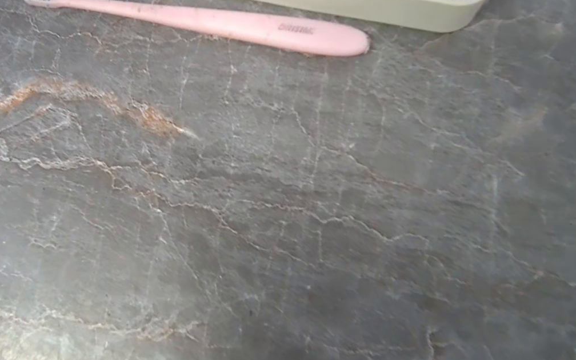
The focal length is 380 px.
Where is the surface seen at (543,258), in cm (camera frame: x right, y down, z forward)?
(9.9, 3.0, 18.1)

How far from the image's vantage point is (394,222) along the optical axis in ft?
0.590

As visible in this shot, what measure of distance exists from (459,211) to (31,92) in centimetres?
21.2

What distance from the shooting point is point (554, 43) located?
0.204 metres

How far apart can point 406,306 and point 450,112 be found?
8.2cm

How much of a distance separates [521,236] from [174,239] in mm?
145

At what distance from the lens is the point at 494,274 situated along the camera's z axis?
0.178 meters

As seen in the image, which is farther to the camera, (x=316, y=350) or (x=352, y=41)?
(x=352, y=41)

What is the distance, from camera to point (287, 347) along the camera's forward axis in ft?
0.539

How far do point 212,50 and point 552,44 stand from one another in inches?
6.00

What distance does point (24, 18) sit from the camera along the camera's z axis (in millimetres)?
189

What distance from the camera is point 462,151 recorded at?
0.620ft

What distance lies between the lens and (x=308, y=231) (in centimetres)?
17.6

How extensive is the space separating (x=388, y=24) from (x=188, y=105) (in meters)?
0.102

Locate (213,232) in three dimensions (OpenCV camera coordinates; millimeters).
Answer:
(-35, 22, 172)

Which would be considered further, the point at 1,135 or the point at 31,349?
the point at 1,135

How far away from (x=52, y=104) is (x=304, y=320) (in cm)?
15.8

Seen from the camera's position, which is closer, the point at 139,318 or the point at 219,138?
the point at 139,318

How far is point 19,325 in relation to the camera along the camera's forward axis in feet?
0.508

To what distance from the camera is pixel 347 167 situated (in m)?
0.184

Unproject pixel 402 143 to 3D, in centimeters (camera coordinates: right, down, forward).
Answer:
(4.8, -1.5, 18.8)
